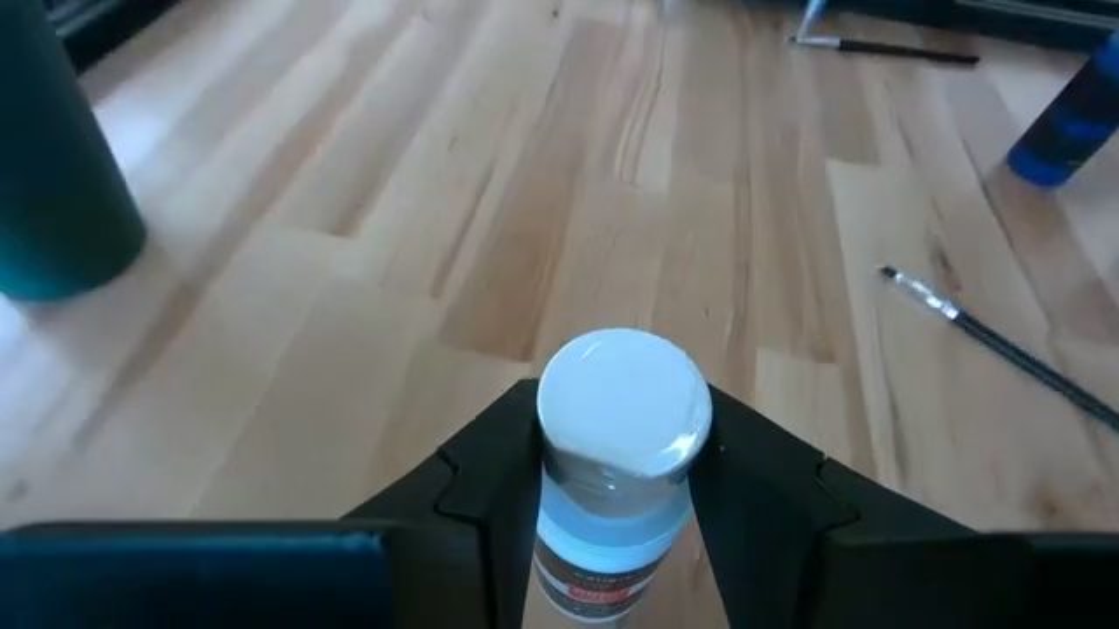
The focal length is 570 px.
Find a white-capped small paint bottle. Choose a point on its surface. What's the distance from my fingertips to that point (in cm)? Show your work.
Where the fingertips would meet: at (615, 417), depth ≈ 11.0 cm
White-capped small paint bottle: at (623, 395), depth ≈ 8.6 cm
Forward = object depth − fingertip depth = 8.6 − 11.0 = -2.4 cm
Right of the fingertips ≈ -0.1 cm
Down from the fingertips ≈ -0.7 cm
Distance = √(forward² + right² + down²) = √((-2.4)² + (-0.1)² + (-0.7)²) = 2.5 cm
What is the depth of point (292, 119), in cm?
29.7
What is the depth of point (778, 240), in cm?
27.5
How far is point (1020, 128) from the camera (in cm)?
35.9
